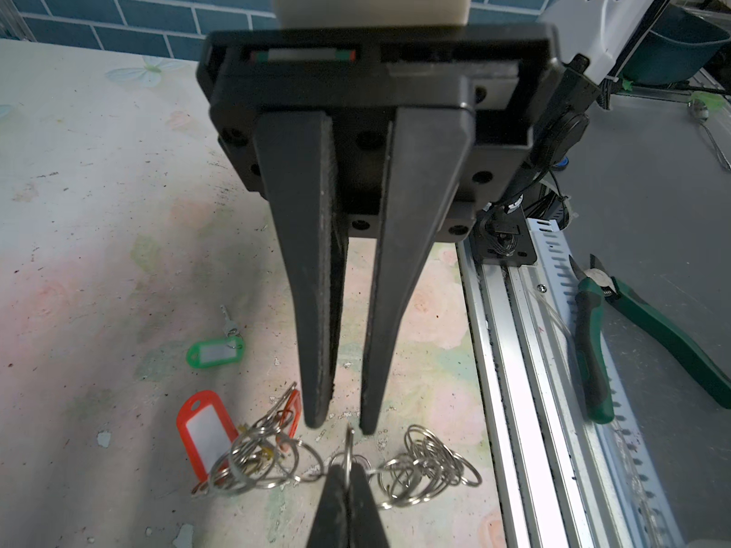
point-to-point distance the tabletop near column 59, row 238–the green-tagged key near column 215, row 353 = 21.6cm
point-to-point distance the spot at column 676, row 339–the spot at column 417, row 135 = 38.6cm
point-to-point distance the spot at column 306, row 400–the spot at column 64, row 195 = 42.7cm
point-to-point distance the spot at column 671, row 213–the spot at column 612, row 314 = 22.1cm
depth at the tabletop near column 59, row 238 = 30.1cm
the green-tagged key near column 215, row 353 compared to the spot at column 612, row 314, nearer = the green-tagged key near column 215, row 353
measured depth of the spot at column 417, row 135 = 8.1cm
